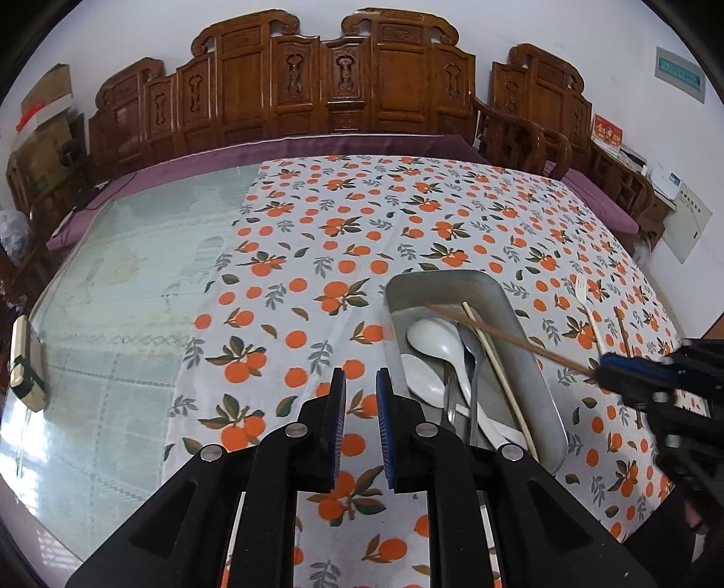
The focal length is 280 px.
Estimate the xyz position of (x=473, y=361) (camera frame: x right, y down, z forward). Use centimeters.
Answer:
(10.5, 5.1, 24.3)

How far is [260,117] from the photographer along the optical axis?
97.0 centimetres

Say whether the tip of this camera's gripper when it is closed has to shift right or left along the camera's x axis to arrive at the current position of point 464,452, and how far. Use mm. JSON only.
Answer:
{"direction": "right", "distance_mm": 29}

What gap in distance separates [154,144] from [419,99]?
1.320 metres

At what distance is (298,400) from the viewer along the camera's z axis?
0.777 ft

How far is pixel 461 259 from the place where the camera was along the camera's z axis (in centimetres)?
35.6

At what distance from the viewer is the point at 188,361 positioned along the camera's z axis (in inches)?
9.91

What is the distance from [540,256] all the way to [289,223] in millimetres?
402

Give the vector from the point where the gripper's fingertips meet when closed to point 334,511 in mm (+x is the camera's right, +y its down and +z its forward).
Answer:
(-21, 126, 46)

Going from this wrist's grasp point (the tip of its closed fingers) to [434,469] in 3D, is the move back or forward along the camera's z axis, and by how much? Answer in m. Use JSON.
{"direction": "back", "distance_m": 0.066}

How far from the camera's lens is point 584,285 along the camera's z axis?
1.130 ft

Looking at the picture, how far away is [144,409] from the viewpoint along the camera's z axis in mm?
215

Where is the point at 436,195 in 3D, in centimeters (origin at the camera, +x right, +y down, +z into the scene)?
(13.8, -20.7, 47.2)

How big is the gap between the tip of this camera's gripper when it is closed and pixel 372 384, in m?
0.124

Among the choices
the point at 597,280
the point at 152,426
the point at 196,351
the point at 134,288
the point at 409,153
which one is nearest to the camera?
the point at 152,426

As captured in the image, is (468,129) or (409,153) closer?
(409,153)

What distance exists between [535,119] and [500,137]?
1.767 feet

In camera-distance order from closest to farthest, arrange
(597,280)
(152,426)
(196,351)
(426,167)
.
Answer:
(152,426)
(196,351)
(597,280)
(426,167)

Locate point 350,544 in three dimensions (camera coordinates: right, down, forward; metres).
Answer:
(-0.009, 0.184, 0.158)

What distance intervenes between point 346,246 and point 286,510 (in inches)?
13.54

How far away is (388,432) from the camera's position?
0.270ft

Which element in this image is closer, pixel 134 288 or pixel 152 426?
pixel 152 426

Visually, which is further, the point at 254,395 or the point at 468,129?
the point at 468,129

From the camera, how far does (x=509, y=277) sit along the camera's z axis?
343mm

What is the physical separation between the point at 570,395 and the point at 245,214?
0.531 meters

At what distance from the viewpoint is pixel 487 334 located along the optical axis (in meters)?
0.284

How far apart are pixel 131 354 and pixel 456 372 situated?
0.371 meters
